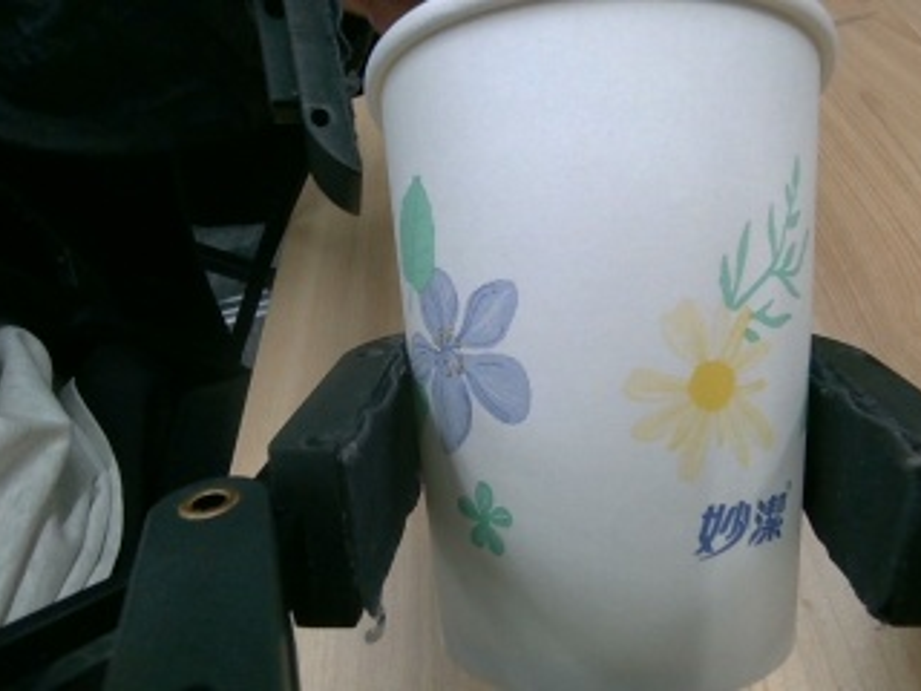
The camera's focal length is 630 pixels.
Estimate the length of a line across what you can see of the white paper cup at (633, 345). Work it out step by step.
True size ≈ 5.2 cm
Edge pixels: (410, 345), (807, 345)
Apparent size = 807 - 410 = 397 px
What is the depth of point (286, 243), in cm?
36.8
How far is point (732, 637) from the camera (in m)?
0.079
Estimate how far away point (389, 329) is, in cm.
30.3
